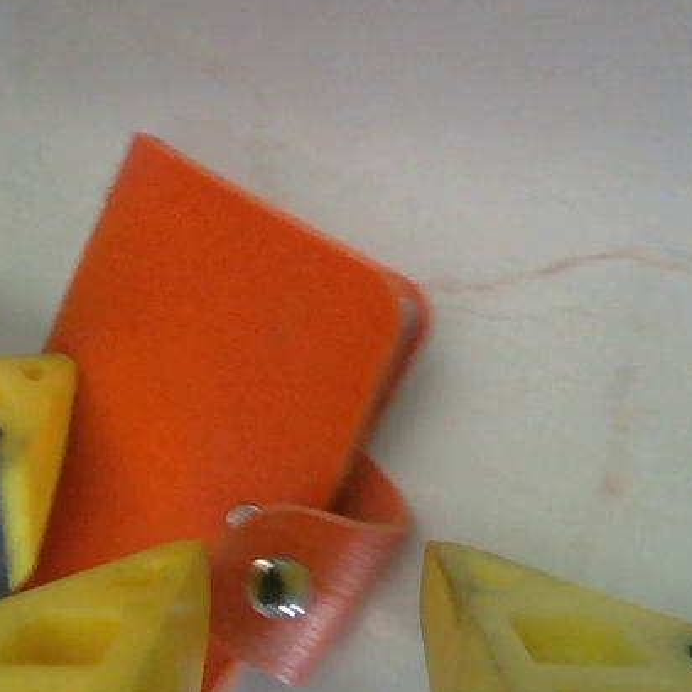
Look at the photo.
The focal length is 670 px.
**Question:** Give the along-axis distance from the fingertip plane to the orange card holder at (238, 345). I need it in centimetres.
**Answer:** 3.2 centimeters in the pointing direction.

**Question:** How far do I need to slide sideways to line up with the orange card holder? I need it in centimetres.
**Answer:** Around 1.3 centimeters to the left.

**Question:** Seen from my wrist camera, is the orange card holder above or below my line, and how far? I need it in centimetres.
**Answer:** Roughly 2.0 centimeters up.

